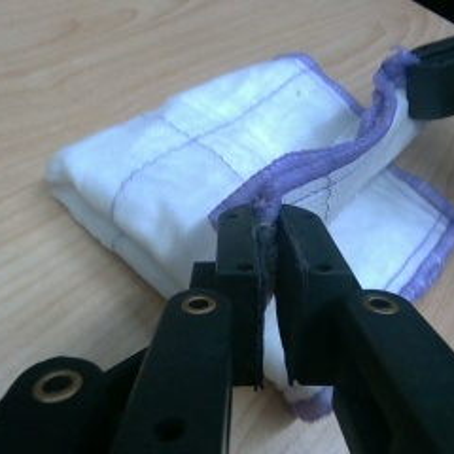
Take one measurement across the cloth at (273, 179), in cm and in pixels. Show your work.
Actual size ~ 16.9 cm
Edge pixels: (52, 188), (411, 175)
Size in the image = sqrt((411 - 52)**2 + (188 - 175)**2) = 359 px
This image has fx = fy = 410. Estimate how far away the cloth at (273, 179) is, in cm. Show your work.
Depth = focal length * actual size / size in the image = 410 * 16.9 / 359 = 19.3 cm
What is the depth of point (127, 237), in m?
0.147
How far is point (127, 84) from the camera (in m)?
0.217
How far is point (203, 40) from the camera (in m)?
0.263
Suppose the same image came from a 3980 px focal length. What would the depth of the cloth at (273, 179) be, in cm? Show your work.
Depth = focal length * actual size / size in the image = 3980 * 16.9 / 359 = 187.4 cm
